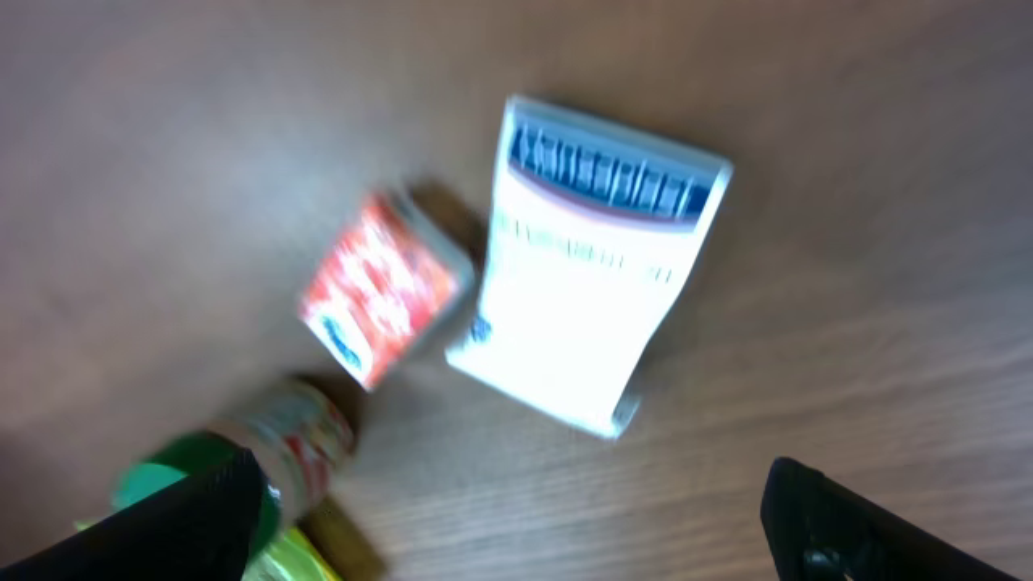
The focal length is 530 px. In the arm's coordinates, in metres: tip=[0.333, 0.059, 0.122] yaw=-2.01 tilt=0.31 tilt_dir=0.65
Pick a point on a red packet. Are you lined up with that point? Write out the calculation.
Red packet: pixel (396, 271)
Spot straight below the gripper: (591, 306)
Error right in the image ~ -0.079 m
Error up in the image ~ 0.007 m
Image right, in the arm's axes = (cos(yaw), sin(yaw)) = (cos(-2.01), sin(-2.01)) = (-0.425, -0.905)
Image up, in the arm's axes = (-sin(yaw), cos(yaw)) = (0.905, -0.425)
Move = error right * image right + error up * image up = -0.079 * (-0.425, -0.905) + 0.007 * (0.905, -0.425) = (0.040, 0.069) m
New position = tip + move = (0.333, 0.059) + (0.040, 0.069) = (0.373, 0.128) m
Distance to move = sqrt(0.040**2 + 0.069**2) = 0.080 m
Lined up (within 0.02 m)? 0.080 >= 0.02, so no
